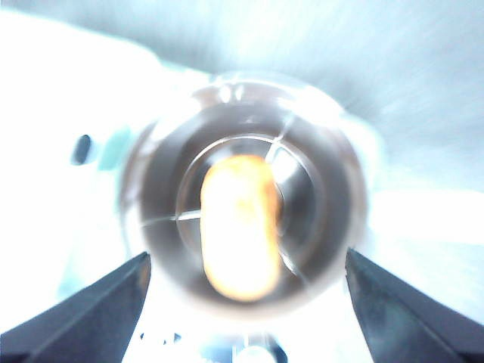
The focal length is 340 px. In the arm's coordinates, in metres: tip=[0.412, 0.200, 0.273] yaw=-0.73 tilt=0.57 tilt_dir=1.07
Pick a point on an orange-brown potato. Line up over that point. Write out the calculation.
Orange-brown potato: at (238, 225)
Where the gripper would land: (270, 253)
Error right in the picture ≈ -0.020 m
Error up in the picture ≈ 0.017 m
Picture right, in the arm's axes = (cos(yaw), sin(yaw)) = (cos(-0.73), sin(-0.73)) = (0.745, -0.667)
Picture up, in the arm's axes = (-sin(yaw), cos(yaw)) = (0.667, 0.745)
Move = error right * picture right + error up * picture up = -0.020 * (0.745, -0.667) + 0.017 * (0.667, 0.745) = (-0.004, 0.026) m
New position = tip + move = (0.412, 0.200) + (-0.004, 0.026) = (0.408, 0.226) m
Length of the move = sqrt((-0.004)^2 + 0.026^2) = 0.026 m
Lined up already (within 0.02 m)? 0.026 >= 0.02, so no
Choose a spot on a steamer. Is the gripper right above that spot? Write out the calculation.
Steamer: at (150, 204)
Where the gripper would land: (270, 253)
Error right in the picture ≈ -0.082 m
Error up in the picture ≈ 0.032 m
Picture right, in the arm's axes = (cos(yaw), sin(yaw)) = (cos(-0.73), sin(-0.73)) = (0.745, -0.667)
Picture up, in the arm's axes = (-sin(yaw), cos(yaw)) = (0.667, 0.745)
Move = error right * picture right + error up * picture up = -0.082 * (0.745, -0.667) + 0.032 * (0.667, 0.745) = (-0.040, 0.079) m
New position = tip + move = (0.412, 0.200) + (-0.040, 0.079) = (0.372, 0.279) m
Length of the move = sqrt((-0.040)^2 + 0.079^2) = 0.089 m
Lined up (within 0.02 m)? 0.089 >= 0.02, so no
